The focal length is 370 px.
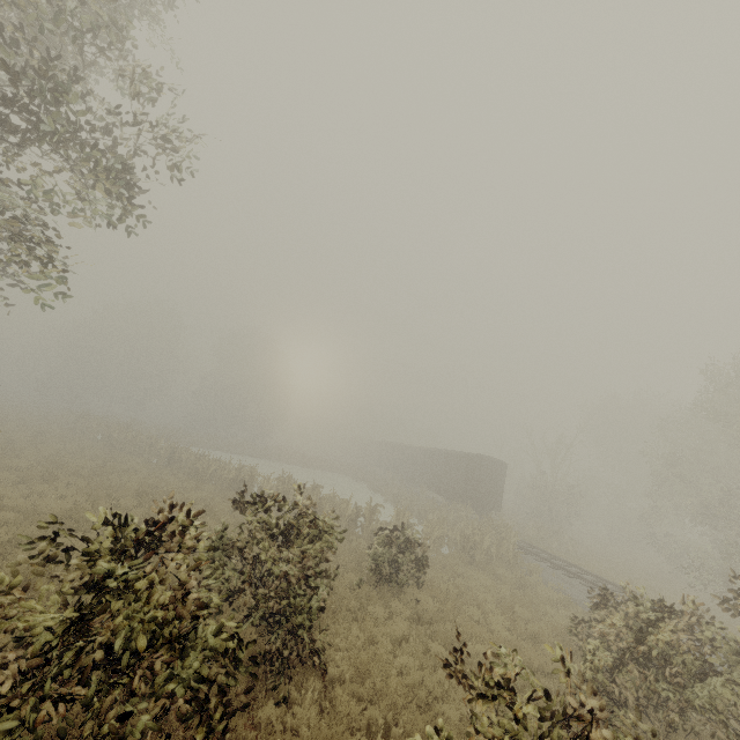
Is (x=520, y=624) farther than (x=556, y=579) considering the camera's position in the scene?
No

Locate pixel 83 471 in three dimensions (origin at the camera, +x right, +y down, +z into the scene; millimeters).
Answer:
(-13028, 4606, 16844)

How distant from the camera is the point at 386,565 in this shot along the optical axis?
1065cm

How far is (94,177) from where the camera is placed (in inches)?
253

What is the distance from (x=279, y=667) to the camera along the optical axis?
5789 millimetres

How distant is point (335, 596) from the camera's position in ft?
32.1

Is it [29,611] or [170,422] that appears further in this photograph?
[170,422]

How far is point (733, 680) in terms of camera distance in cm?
607

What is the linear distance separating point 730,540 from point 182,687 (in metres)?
23.3

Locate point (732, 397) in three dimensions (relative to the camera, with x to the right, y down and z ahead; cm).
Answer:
(2054, 154, 2097)

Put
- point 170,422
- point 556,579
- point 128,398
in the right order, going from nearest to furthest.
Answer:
1. point 556,579
2. point 128,398
3. point 170,422

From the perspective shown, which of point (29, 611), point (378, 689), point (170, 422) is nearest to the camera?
point (29, 611)

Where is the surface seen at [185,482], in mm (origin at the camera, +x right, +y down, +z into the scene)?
(-9906, 6056, 19875)

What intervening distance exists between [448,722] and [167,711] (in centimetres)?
475

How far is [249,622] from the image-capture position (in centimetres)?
586

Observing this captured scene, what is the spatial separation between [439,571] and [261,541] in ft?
33.3

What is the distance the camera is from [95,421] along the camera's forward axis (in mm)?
28031

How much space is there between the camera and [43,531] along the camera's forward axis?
31.2 feet

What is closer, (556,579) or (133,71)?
(133,71)
